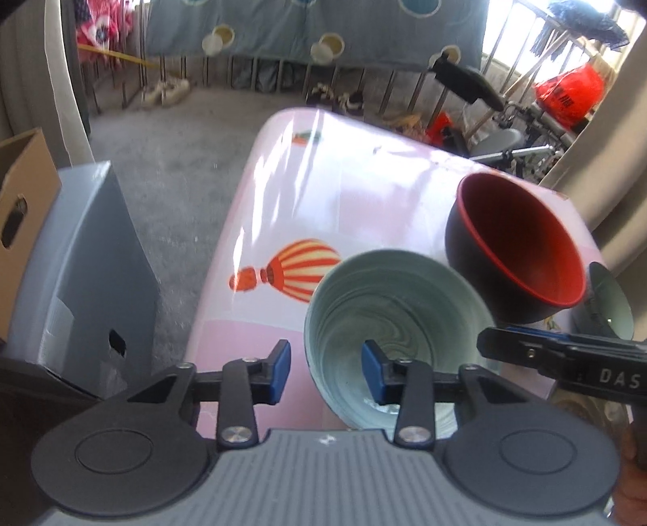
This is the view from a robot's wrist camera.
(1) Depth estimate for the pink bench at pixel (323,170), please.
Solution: roughly 32.7 centimetres
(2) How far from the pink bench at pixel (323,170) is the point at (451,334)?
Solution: roughly 23.1 centimetres
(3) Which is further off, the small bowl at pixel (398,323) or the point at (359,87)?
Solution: the point at (359,87)
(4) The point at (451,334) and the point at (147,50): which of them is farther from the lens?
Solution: the point at (147,50)
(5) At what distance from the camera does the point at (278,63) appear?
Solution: roughly 131.9 centimetres
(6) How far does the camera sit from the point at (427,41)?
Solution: roughly 108.7 centimetres
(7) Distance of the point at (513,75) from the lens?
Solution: roughly 114.7 centimetres
